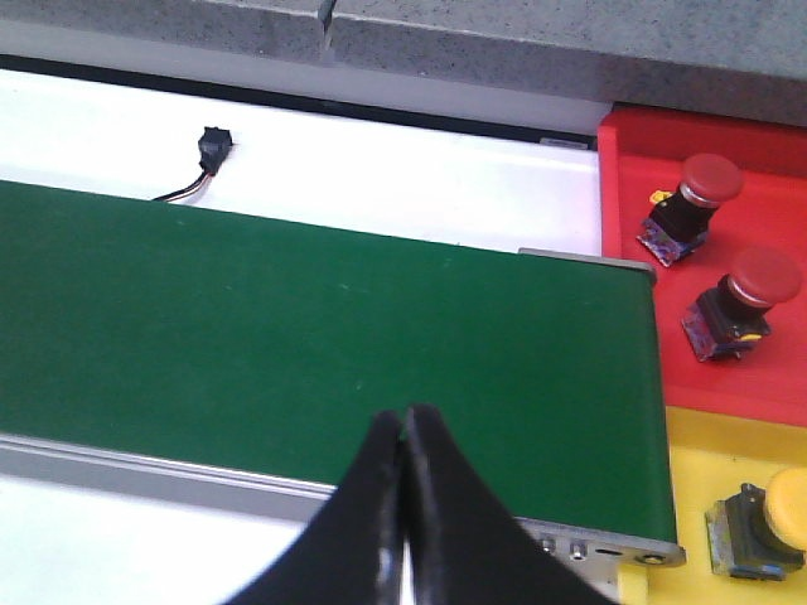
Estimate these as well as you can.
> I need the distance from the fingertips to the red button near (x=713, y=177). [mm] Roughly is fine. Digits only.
347
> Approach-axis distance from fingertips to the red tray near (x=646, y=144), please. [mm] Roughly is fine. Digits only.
405
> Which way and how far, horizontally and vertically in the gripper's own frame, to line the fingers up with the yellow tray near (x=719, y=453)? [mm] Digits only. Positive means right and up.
(180, -146)
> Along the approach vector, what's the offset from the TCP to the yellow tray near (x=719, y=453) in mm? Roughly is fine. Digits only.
209
